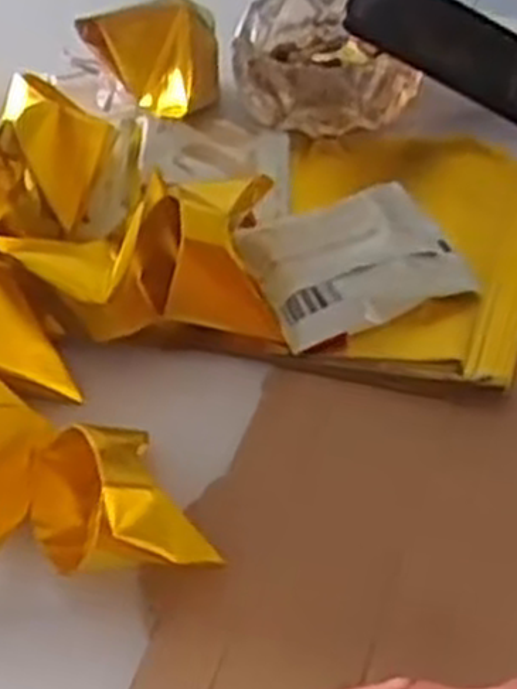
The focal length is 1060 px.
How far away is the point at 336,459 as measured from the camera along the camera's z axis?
0.517 m

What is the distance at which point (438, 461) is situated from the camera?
0.521 meters

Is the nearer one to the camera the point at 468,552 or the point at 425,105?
the point at 468,552

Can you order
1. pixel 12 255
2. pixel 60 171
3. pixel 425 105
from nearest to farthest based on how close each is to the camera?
pixel 12 255, pixel 60 171, pixel 425 105

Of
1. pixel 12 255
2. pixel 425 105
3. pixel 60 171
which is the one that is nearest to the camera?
pixel 12 255

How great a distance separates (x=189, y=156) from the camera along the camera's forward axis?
65.6 centimetres

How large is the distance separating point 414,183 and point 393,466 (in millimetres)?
237

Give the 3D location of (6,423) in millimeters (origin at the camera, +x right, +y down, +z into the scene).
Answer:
(-114, 36, 479)

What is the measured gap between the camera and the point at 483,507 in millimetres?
519

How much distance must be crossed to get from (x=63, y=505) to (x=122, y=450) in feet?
0.159

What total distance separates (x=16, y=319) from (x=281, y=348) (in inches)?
5.35

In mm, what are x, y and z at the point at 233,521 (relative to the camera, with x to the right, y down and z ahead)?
(-12, 86, 507)

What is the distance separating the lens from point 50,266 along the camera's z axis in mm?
547

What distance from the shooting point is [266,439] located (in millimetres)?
517

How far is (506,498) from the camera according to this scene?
0.520 meters

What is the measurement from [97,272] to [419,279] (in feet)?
0.561

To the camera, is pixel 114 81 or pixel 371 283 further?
pixel 114 81

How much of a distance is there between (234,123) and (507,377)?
0.262 m

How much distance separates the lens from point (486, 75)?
71.8 centimetres

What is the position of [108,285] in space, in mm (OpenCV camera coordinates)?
(-76, -29, 543)

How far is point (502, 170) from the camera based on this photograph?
2.234 feet

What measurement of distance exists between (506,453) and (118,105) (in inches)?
14.19
